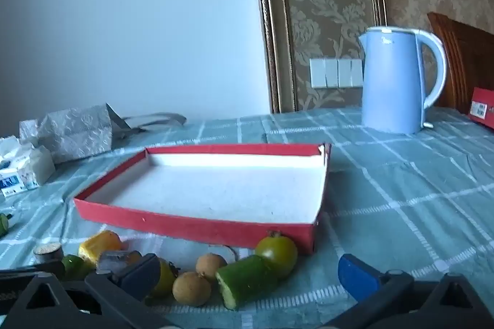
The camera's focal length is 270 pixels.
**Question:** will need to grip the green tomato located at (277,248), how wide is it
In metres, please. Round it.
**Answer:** Looks like 0.03 metres.

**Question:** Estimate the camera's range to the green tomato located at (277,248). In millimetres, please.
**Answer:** Close to 208 millimetres.

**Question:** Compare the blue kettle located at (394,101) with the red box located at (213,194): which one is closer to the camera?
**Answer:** That's the red box.

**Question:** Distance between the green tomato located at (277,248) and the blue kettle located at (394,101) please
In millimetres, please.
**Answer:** I get 465 millimetres.

